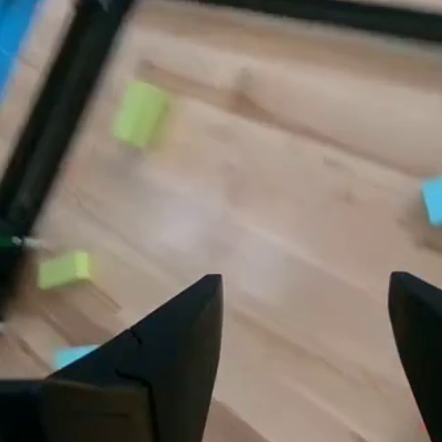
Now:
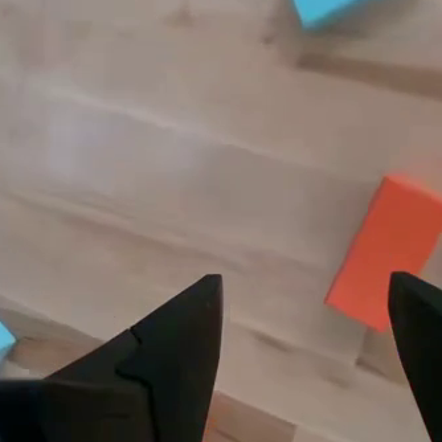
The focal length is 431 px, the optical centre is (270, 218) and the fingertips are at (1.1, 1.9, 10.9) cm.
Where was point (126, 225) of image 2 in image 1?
[275, 329]
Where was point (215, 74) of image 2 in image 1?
[360, 238]
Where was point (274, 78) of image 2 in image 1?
[400, 250]
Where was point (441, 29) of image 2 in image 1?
out of view
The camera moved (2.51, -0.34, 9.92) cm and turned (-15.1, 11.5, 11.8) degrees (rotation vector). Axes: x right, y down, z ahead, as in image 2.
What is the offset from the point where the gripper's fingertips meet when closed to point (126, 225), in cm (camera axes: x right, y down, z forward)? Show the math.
Match in image 1: (275, 329)
Lens distortion: small
Corrected for the turn = (275, 329) rotated by (15.1, -11.5, -11.8) degrees = (200, 220)
Parallax in x = 200 - 126 = 74 px
Pixels from centre = 200 - 270 = -70 px
Depth = (focal length × move right - pixels from centre × move ahead) / parallax = (431 × 2.51 - (-70) × 9.92) / 74 = (1081.81 - (-694.4)) / 74 = 1776.21 / 74 = 24.0 cm
Right of the camera = (x - centre x) × depth / focal length = (126 - 270) × 24.0 / 431 = -8.0 cm
Down from the camera = (y - centre y) × depth / focal length = (225 - 218) × 24.0 / 431 = 0.4 cm
Offset = (right, down, depth) - fingertips = (-8.0, 0.4, 24.0) - (1.1, 1.9, 10.9) = (-9.1, -1.5, 13.1) cm
If I closed now, would that point be between the fingertips? no
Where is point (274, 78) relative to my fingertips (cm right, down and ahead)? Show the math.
Match in image 1: (400, 250)
Lens distortion: small
Corrected for the turn = (400, 250) rotated by (15.1, -11.5, -11.8) degrees = (304, 119)
Parallax in y = 119 - 78 = 41 px
Pixels from centre = 119 - 218 = -99 px
Depth = (focal length × move down - pixels from centre × move ahead) / parallax = (431 × (-0.34) - (-99) × 9.92) / 41 = (-146.54 - (-982.08)) / 41 = 835.54 / 41 = 20.4 cm
Right of the camera = (x - centre x) × depth / focal length = (274 - 270) × 20.4 / 431 = 0.2 cm
Down from the camera = (y - centre y) × depth / focal length = (78 - 218) × 20.4 / 431 = -6.6 cm
Offset = (right, down, depth) - fingertips = (0.2, -6.6, 20.4) - (1.1, 1.9, 10.9) = (-0.9, -8.5, 9.5) cm
If I closed now, would that point be between the fingertips? no
